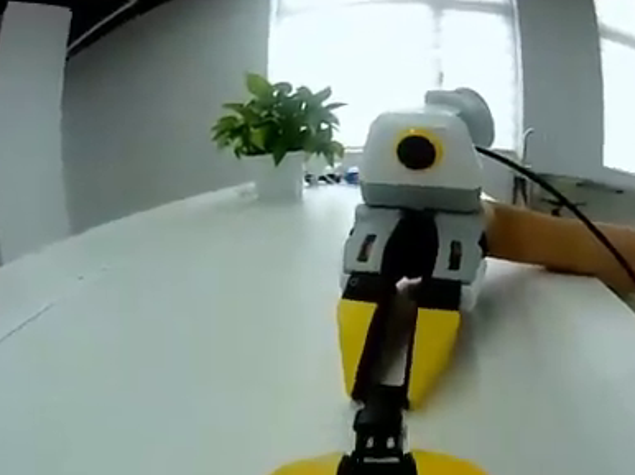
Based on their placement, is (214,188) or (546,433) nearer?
(546,433)

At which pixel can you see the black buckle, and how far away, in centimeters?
(380, 393), 13.9 centimeters

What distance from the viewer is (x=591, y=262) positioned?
0.863ft

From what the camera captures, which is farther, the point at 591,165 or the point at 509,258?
the point at 591,165

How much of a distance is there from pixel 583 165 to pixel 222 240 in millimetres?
2499

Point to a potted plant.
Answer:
(280, 130)

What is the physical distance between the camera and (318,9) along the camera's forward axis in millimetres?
2223

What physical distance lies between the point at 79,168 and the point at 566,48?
4.220 m

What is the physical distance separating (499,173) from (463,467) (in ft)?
8.068

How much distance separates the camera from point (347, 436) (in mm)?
126

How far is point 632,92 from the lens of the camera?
1653mm

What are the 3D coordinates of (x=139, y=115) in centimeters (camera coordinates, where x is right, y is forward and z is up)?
(-153.5, 257.8, 107.9)

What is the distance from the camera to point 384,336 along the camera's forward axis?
0.199m

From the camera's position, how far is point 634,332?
0.541 feet

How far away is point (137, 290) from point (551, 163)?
251.4 cm

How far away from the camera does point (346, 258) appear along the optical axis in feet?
0.652

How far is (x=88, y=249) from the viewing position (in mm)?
562

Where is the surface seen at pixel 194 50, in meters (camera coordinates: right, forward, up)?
(-1.005, 2.371, 1.512)

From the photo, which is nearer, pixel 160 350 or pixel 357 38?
pixel 160 350
